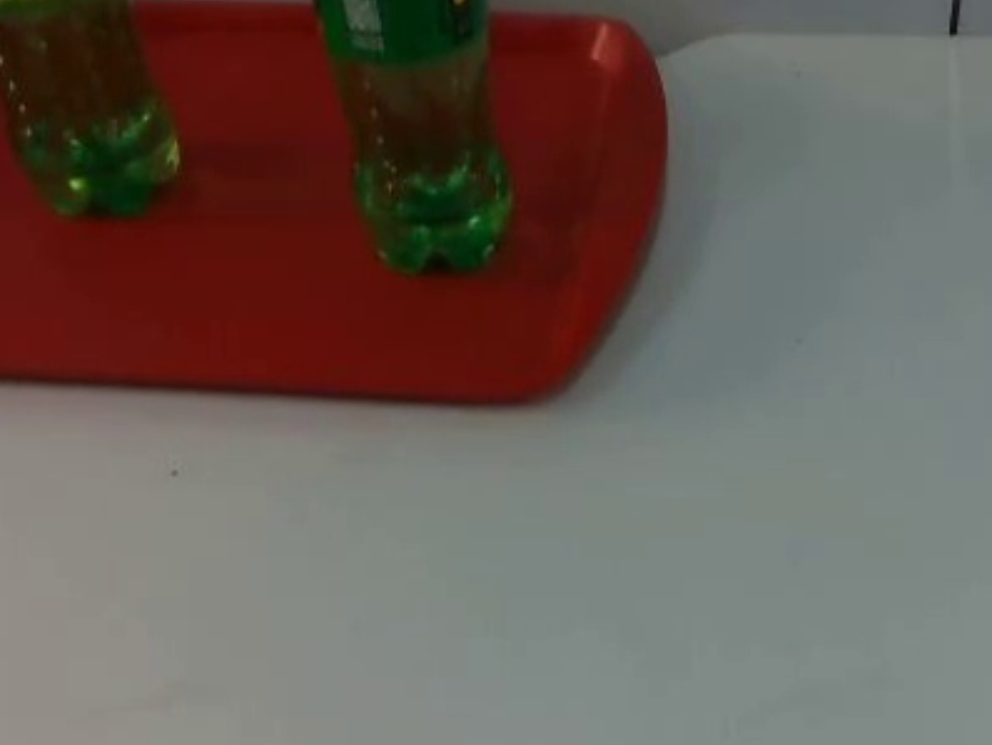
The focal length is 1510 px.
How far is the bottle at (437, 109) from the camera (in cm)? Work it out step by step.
Real span: about 5.1 cm
Opposite edges: (351, 120), (486, 103)
Apparent span = sqrt((486 - 351)^2 + (120 - 103)^2) = 136 px
Depth = focal length * real span / apparent span = 1510 * 5.1 / 136 = 56.6 cm
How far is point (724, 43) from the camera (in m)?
0.735
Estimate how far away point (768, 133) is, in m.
0.686
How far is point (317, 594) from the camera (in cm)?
51.2
